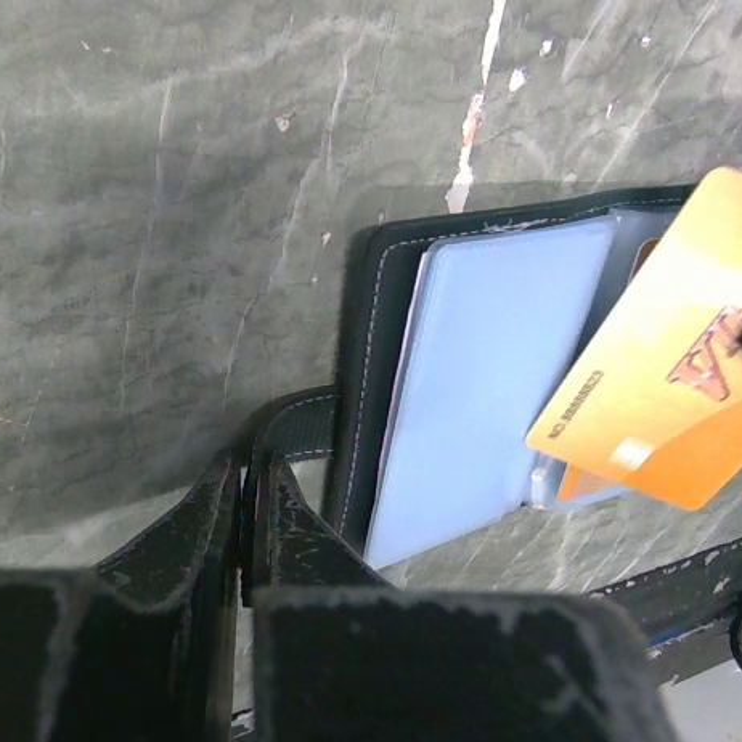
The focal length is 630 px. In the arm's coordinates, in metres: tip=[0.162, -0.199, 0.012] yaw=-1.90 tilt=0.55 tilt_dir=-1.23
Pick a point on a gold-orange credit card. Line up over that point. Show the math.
Gold-orange credit card: at (662, 408)
Going straight down, the gripper lands at: (271, 449)
Gap right in the picture ≈ 0.099 m
Gap up in the picture ≈ 0.002 m
Picture right, in the arm's axes = (cos(yaw), sin(yaw)) = (cos(-1.90), sin(-1.90)) = (-0.323, -0.946)
Picture up, in the arm's axes = (-sin(yaw), cos(yaw)) = (0.946, -0.323)
Move = gap right × picture right + gap up × picture up = 0.099 × (-0.323, -0.946) + 0.002 × (0.946, -0.323) = (-0.030, -0.094) m
Goal = tip + move = (0.162, -0.199) + (-0.030, -0.094) = (0.132, -0.293) m
Length of the move = √((-0.030)² + (-0.094)²) = 0.099 m
Lined up to begin with (within 0.02 m)? 0.099 ≥ 0.02, so no
